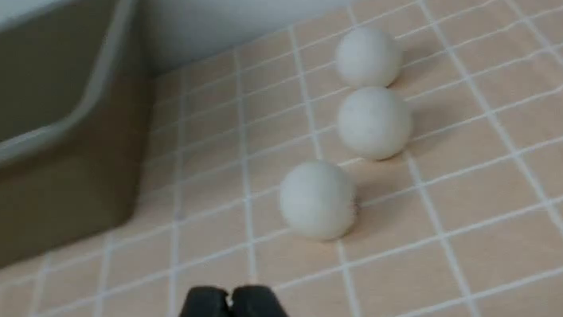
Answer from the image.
### What is the distance between the camera and the spot at (397, 89) in centimeters? Don't use digits.
forty-six centimetres

### What is the distance between the camera and the spot at (17, 45) in centimeters? Don't use digits.
fifty-seven centimetres

### What is the distance between the camera and the spot at (427, 223) in centimeters? Don't use digits.
thirty-six centimetres

### What is the distance between the camera and the spot at (192, 174) in centimeters? Don't use digits.
forty-seven centimetres

### What is the distance between the camera and the spot at (520, 119) in centimeters? Don't use digits.
thirty-nine centimetres

